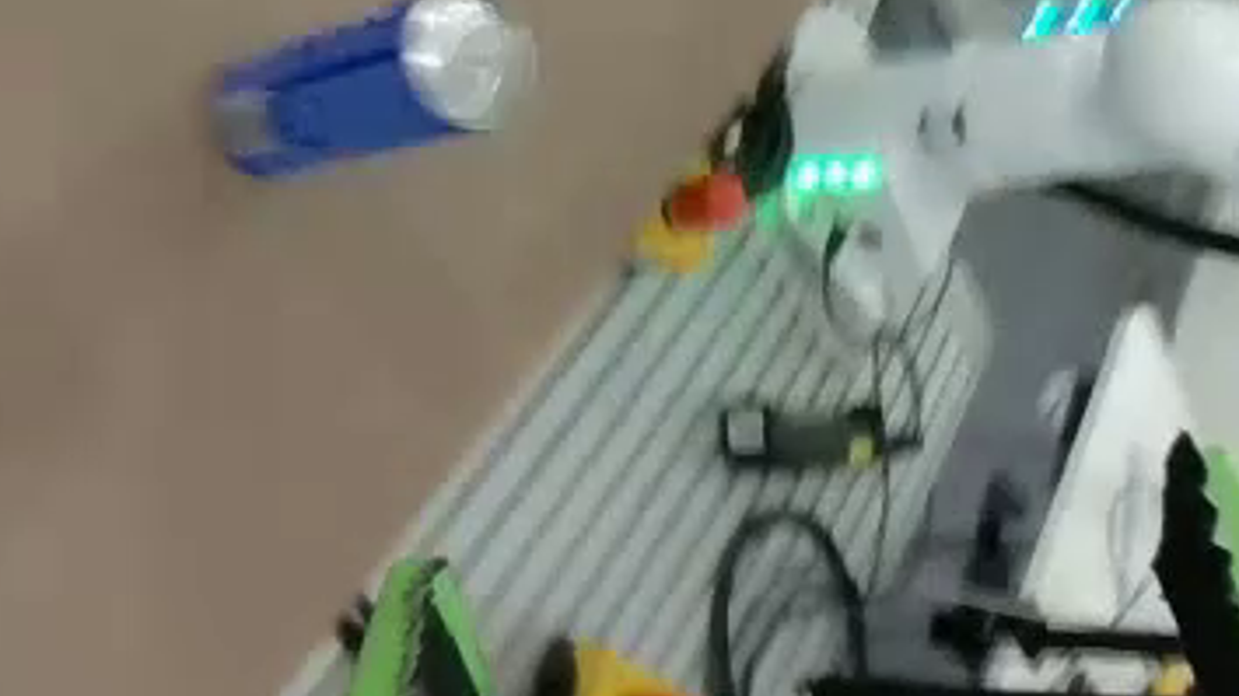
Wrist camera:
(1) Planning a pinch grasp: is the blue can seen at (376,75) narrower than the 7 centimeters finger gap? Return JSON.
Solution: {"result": true}
